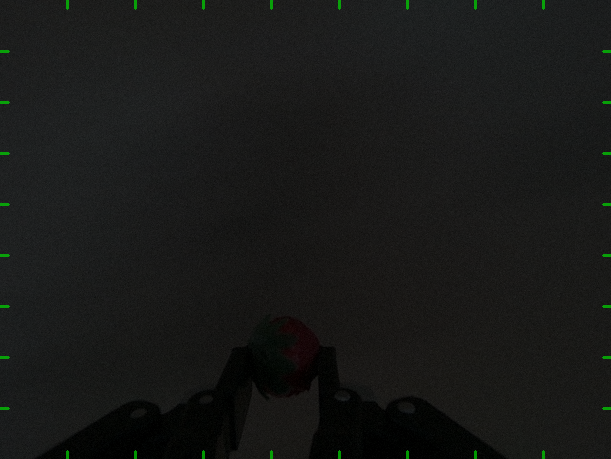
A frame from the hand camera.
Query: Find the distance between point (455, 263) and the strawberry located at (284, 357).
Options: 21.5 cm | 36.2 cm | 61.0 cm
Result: 21.5 cm
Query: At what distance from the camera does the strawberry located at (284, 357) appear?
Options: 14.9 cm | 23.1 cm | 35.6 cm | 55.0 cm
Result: 14.9 cm
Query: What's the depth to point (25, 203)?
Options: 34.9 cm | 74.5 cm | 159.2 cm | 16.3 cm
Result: 34.9 cm
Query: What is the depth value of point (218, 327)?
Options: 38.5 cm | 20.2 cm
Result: 38.5 cm
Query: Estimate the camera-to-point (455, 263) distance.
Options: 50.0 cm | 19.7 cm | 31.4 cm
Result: 31.4 cm
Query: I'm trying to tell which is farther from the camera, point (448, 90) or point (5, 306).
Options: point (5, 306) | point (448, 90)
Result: point (5, 306)
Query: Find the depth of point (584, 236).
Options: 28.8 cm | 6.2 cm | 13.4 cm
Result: 28.8 cm
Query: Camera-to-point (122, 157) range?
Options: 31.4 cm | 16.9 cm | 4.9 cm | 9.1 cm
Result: 31.4 cm
